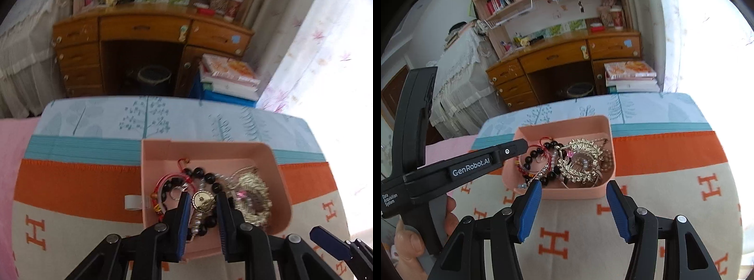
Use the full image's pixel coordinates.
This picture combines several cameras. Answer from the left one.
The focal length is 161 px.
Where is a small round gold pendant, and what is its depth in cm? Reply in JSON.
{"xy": [202, 201], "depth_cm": 12.6}
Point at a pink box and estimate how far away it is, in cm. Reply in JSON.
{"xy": [208, 150], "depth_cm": 21.6}
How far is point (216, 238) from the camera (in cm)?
18.0
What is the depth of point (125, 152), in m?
0.21
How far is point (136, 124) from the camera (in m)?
0.24
